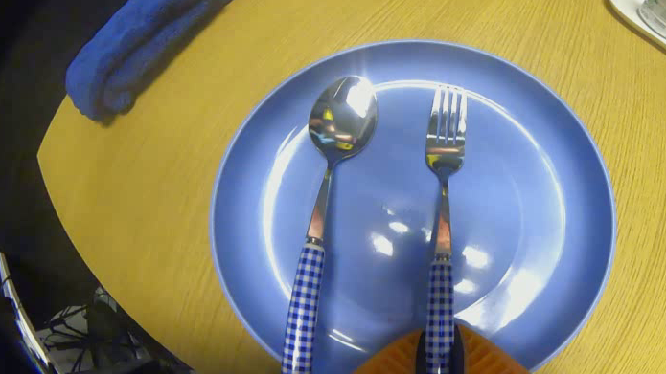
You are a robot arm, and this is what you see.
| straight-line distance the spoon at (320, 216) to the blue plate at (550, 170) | 123 millimeters |
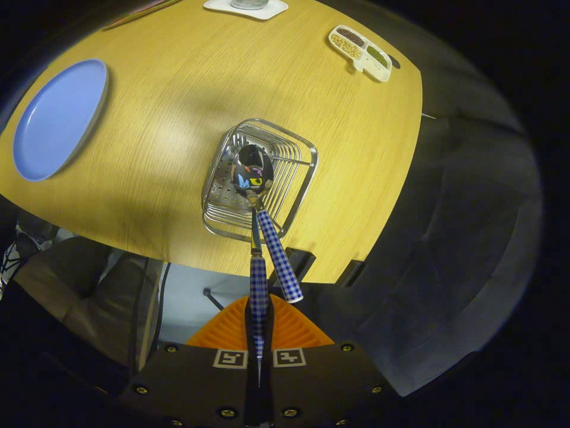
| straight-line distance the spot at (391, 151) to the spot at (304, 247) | 270 millimeters |
